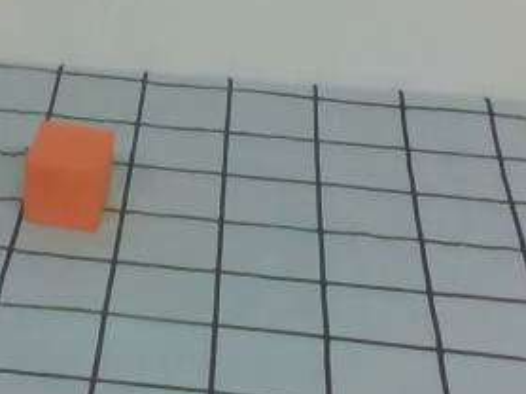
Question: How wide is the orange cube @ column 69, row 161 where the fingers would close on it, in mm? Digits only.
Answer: 40

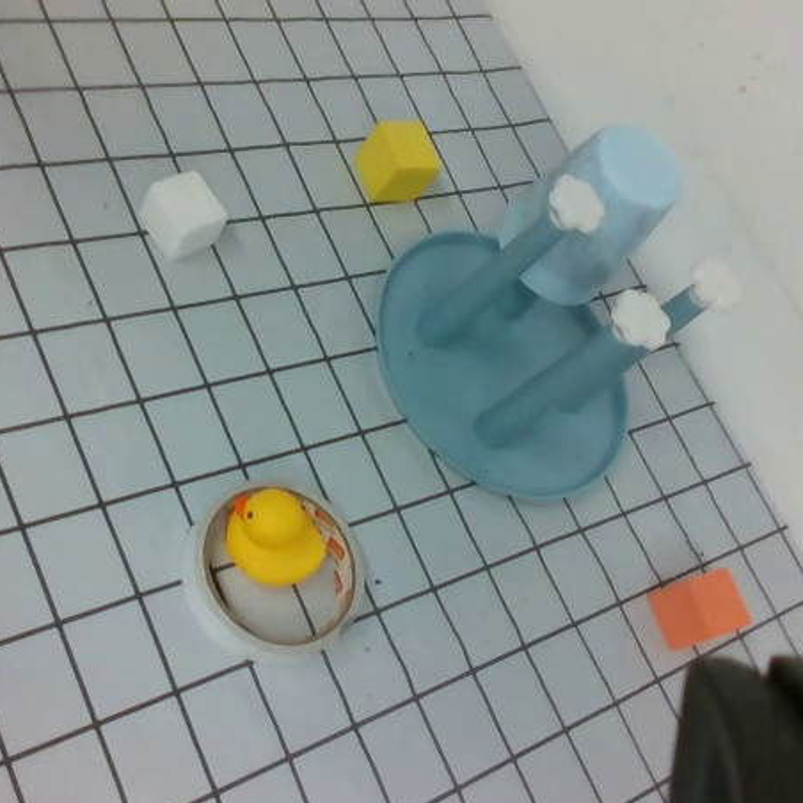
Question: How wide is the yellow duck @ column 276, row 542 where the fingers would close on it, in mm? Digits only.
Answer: 43

